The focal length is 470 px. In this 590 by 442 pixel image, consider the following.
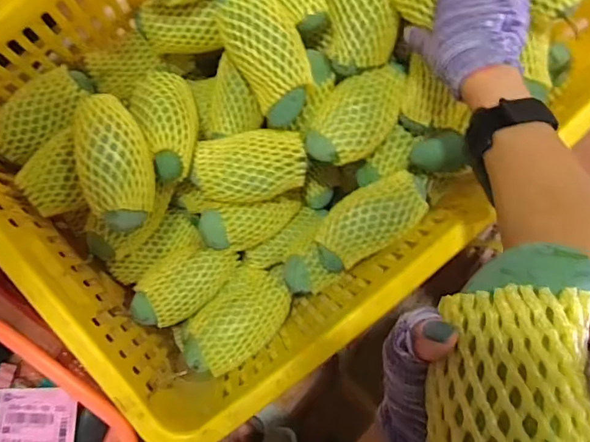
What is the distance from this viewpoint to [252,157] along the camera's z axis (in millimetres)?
487

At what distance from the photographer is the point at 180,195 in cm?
55.0

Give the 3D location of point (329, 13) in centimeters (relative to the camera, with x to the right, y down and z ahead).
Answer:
(3.5, -21.7, 49.7)

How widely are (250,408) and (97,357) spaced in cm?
14.0

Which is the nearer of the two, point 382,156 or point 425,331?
point 425,331

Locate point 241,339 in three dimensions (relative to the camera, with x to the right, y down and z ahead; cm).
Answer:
(-5.7, 12.5, 49.7)

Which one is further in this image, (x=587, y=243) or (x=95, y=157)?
(x=95, y=157)

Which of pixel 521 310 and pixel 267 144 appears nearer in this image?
pixel 521 310

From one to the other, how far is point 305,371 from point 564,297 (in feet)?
0.895

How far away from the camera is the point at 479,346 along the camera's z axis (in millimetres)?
195

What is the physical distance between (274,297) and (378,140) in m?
0.203

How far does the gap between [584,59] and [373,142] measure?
25.1cm

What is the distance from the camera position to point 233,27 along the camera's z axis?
467 millimetres

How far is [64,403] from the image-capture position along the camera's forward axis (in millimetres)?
491

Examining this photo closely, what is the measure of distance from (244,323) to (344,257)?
12.7cm

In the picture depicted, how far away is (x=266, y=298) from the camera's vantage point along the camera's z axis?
1.717 feet

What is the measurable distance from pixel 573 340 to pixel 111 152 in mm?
373

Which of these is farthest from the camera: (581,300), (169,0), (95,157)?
(169,0)

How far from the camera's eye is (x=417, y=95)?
483mm

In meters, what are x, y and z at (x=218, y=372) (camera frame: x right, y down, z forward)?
(-0.082, 0.162, 0.500)

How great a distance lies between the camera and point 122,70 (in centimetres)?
53.7

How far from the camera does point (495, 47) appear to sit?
15.39 inches

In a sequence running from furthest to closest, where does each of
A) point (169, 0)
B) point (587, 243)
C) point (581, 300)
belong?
point (169, 0) > point (587, 243) > point (581, 300)
